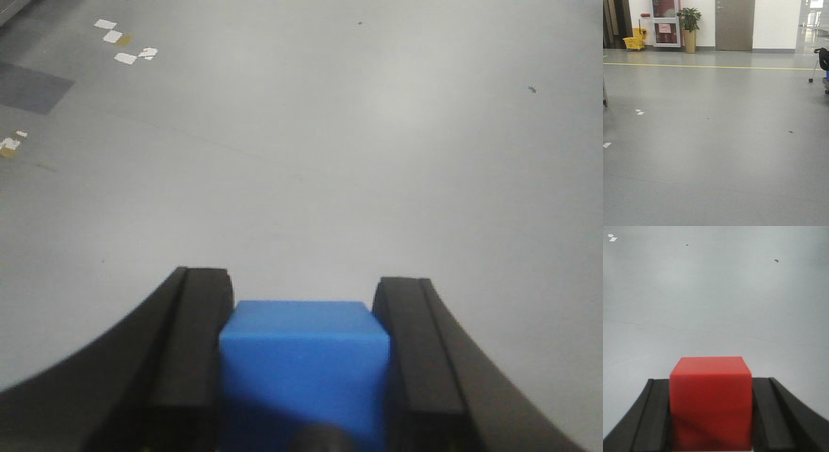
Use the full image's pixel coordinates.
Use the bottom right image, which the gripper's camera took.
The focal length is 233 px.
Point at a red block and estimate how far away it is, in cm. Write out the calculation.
Location: (711, 404)
Endpoints: (670, 403), (751, 403)
Size in the image = 751 - 670 = 81 px
Physical size: about 3.1 cm
Depth = focal length * physical size / size in the image = 233 * 3.1 / 81 = 8.9 cm
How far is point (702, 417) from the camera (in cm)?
8.9
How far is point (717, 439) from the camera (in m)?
0.091
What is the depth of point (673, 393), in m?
0.086
